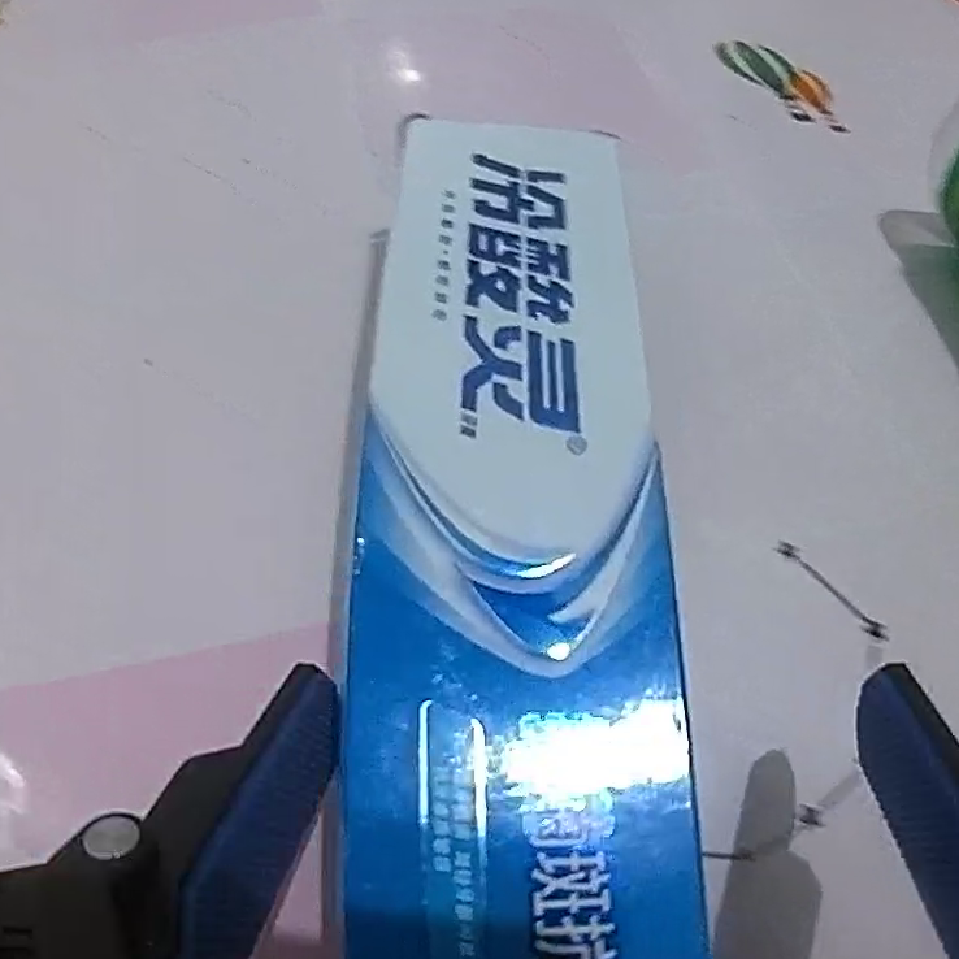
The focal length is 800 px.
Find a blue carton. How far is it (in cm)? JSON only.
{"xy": [526, 954], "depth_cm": 9.0}
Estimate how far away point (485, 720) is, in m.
0.105
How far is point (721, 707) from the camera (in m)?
0.141
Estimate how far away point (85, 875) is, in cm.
6.3
